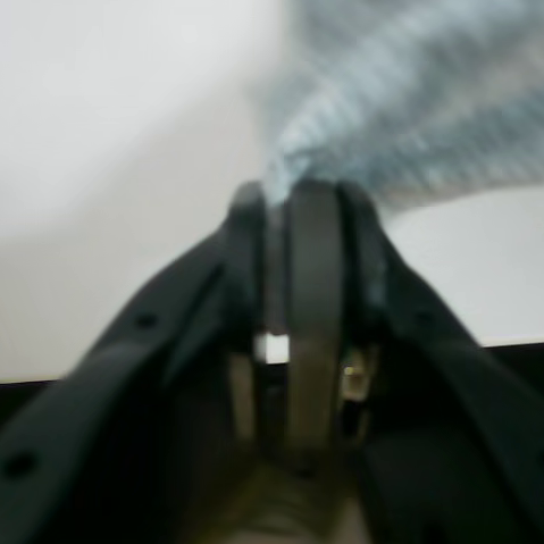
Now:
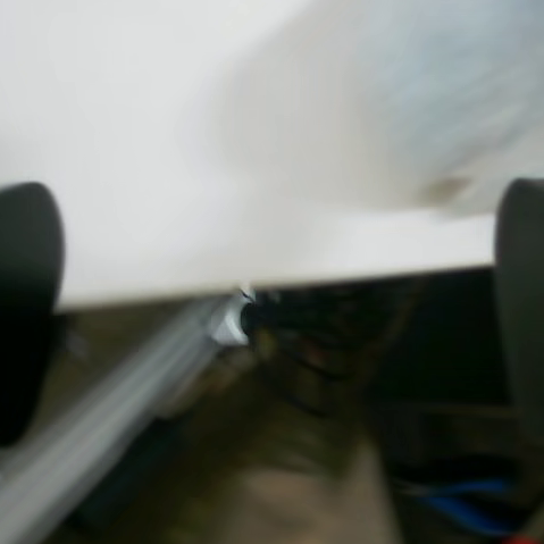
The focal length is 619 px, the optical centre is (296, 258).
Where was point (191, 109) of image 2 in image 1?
[176, 184]
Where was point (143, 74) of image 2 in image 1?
[131, 150]
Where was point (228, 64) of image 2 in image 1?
[212, 144]
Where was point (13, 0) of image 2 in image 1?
[10, 78]
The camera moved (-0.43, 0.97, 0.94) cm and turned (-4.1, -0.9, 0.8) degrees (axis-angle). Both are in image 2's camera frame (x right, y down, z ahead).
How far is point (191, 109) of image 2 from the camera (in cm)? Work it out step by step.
In image 1: (176, 184)
Lens distortion: small
Corrected for the turn = (176, 184) rotated by (4.1, 0.9, -0.8) degrees = (183, 141)
Disparity in y = 141 − 109 = 32 px
Pixels from centre = 141 − 258 = -117 px
Depth = (focal length × move down − pixels from centre × move ahead) / disparity = (619 × 0.97 − (-117) × 0.94) / 32 = (600.43 − (-109.98)) / 32 = 710.41 / 32 = 22.2 cm
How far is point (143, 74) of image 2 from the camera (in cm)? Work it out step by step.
In image 1: (131, 150)
Lens distortion: small
Corrected for the turn = (131, 150) rotated by (4.1, 0.9, -0.8) degrees = (137, 107)
Disparity in y = 107 − 74 = 33 px
Pixels from centre = 107 − 258 = -151 px
Depth = (focal length × move down − pixels from centre × move ahead) / disparity = (619 × 0.97 − (-151) × 0.94) / 33 = (600.43 − (-141.94)) / 33 = 742.37 / 33 = 22.5 cm
